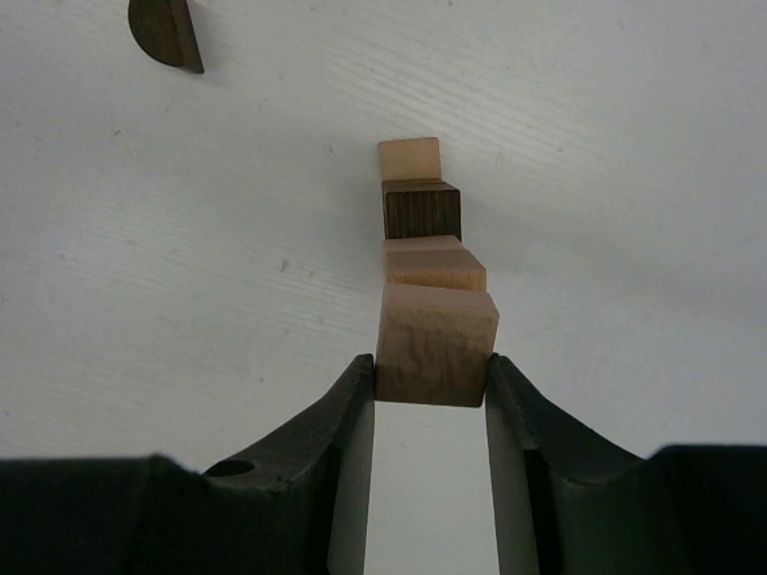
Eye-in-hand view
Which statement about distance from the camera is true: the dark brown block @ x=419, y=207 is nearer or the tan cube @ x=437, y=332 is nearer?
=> the tan cube is nearer
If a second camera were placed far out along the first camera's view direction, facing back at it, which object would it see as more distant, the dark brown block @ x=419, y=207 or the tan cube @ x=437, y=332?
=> the tan cube
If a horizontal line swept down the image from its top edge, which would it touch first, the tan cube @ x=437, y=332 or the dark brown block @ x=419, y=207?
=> the dark brown block
